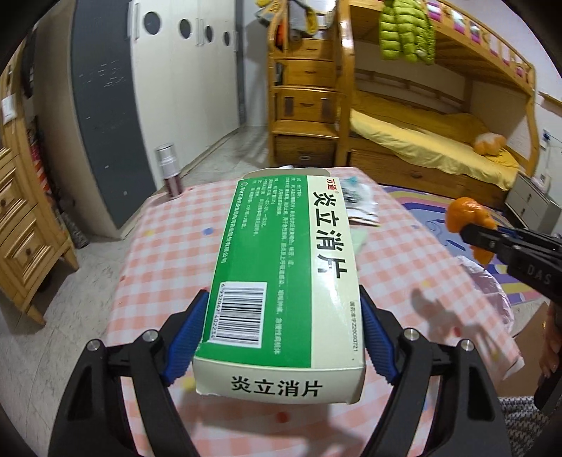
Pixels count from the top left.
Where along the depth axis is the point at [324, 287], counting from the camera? around 10.3 cm
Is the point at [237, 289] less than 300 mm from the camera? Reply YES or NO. YES
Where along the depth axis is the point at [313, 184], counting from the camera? around 15.4 cm
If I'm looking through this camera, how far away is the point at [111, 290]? around 66.9 cm
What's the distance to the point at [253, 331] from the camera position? around 9.1 cm
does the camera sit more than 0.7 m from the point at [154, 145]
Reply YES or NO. YES
